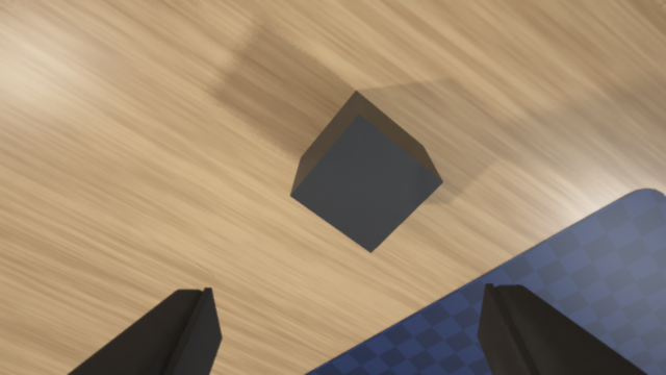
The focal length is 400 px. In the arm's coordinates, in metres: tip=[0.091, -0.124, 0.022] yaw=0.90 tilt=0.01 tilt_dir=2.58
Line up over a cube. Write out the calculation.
Cube: at (364, 174)
Spot straight below the gripper: (346, 196)
Gap right in the picture ≈ 0.008 m
Gap up in the picture ≈ 0.009 m
Picture right, in the arm's axes = (cos(yaw), sin(yaw)) = (cos(0.90), sin(0.90)) = (0.622, 0.783)
Picture up, in the arm's axes = (-sin(yaw), cos(yaw)) = (-0.783, 0.622)
Move = gap right · picture right + gap up · picture up = 0.008 · (0.622, 0.783) + 0.009 · (-0.783, 0.622) = (-0.002, 0.012) m
Goal = tip + move = (0.091, -0.124) + (-0.002, 0.012) = (0.089, -0.112) m
Length of the move = √((-0.002)² + 0.012²) = 0.012 m
Lined up before the move (within 0.02 m)? 0.012 < 0.02, so yes
